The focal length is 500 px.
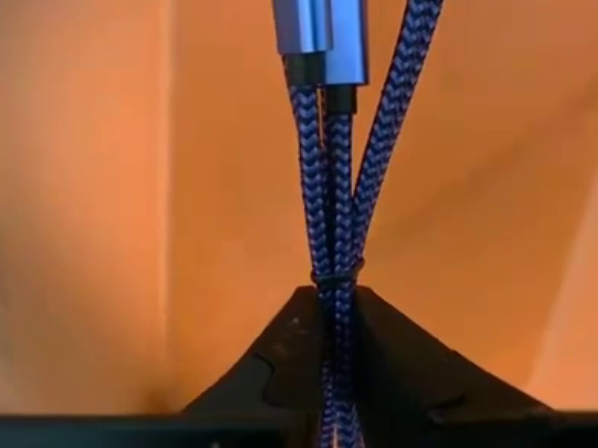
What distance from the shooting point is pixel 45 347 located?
0.106m

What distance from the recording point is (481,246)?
125 millimetres

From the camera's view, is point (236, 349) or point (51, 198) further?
point (236, 349)

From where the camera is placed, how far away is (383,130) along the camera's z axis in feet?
0.286

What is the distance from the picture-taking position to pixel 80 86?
0.341ft

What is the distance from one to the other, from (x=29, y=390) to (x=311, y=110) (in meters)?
0.082

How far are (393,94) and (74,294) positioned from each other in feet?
0.278

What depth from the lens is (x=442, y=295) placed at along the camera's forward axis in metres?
0.131

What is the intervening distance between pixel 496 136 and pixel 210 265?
0.271 feet

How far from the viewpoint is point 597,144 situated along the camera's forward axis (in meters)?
0.113

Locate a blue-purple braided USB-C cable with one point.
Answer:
(332, 207)

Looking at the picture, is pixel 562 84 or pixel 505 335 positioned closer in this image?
pixel 562 84

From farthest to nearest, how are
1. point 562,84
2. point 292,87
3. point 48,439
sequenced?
point 562,84, point 292,87, point 48,439

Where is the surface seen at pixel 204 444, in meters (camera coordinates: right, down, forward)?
(-0.007, 0.015, 0.035)

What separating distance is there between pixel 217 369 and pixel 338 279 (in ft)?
0.248

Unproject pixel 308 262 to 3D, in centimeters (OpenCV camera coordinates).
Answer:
(0.3, 1.0, 13.6)

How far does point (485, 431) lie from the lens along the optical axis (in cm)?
4.4

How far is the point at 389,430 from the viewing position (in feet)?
0.252
